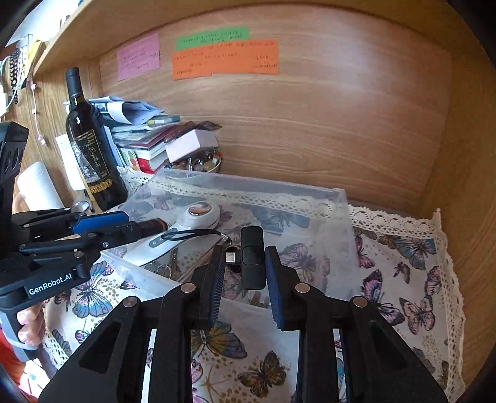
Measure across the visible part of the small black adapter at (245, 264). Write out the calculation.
Actual span ≈ 4.3 cm
Edge pixels: (243, 227), (247, 290)
Span in the image = √((247 - 243)² + (290 - 227)²) = 63 px
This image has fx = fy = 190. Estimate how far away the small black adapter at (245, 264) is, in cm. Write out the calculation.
Depth = focal length × actual span / span in the image = 190 × 4.3 / 63 = 13.0 cm
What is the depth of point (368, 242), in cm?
22.9
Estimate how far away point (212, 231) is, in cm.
23.0
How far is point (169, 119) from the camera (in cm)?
32.4
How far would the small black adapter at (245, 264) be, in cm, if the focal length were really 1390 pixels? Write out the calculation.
Depth = focal length × actual span / span in the image = 1390 × 4.3 / 63 = 94.9 cm
